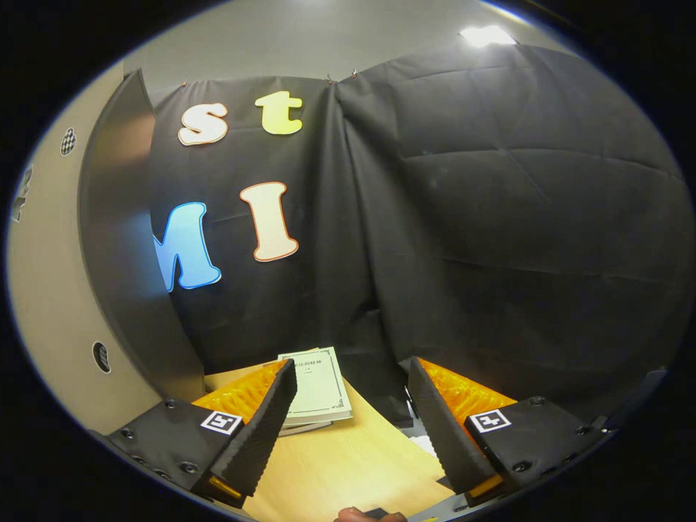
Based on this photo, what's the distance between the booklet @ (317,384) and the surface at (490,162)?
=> ~78.3 centimetres
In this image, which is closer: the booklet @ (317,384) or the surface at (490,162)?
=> The closer one is the booklet @ (317,384).
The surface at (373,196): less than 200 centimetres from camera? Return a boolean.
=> true
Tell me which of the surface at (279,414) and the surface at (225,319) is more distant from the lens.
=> The surface at (225,319) is the farther one.
